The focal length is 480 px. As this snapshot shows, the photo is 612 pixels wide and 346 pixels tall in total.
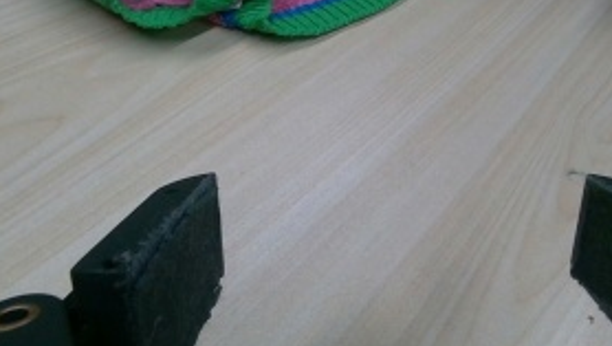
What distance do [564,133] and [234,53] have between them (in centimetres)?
15.2

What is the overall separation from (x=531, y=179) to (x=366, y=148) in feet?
0.224

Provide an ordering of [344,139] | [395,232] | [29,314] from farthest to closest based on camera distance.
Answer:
[344,139] > [395,232] > [29,314]

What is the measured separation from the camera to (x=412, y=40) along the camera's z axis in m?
0.233

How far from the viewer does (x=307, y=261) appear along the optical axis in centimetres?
15.9

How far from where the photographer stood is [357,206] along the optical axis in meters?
0.173

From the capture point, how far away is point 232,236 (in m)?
0.163

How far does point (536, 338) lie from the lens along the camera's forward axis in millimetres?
146

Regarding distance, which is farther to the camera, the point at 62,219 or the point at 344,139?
the point at 344,139

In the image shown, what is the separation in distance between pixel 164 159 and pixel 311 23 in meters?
0.099

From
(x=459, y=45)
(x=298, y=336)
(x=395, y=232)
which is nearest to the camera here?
(x=298, y=336)

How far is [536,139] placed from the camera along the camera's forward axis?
7.80 inches

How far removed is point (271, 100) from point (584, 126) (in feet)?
0.462

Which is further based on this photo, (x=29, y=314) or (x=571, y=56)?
(x=571, y=56)

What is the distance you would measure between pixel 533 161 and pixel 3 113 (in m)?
0.207

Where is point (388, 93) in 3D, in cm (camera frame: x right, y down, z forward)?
(3.7, -3.5, 20.9)

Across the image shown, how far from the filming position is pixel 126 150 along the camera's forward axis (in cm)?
18.2

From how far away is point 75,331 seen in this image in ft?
0.218

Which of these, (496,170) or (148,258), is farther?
(496,170)

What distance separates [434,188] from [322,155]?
0.045 metres

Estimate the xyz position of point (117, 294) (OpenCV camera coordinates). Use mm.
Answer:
(-24, 16, 65)

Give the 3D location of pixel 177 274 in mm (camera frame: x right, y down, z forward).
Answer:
(-20, 16, 77)

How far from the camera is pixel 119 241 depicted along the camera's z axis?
7.1 cm
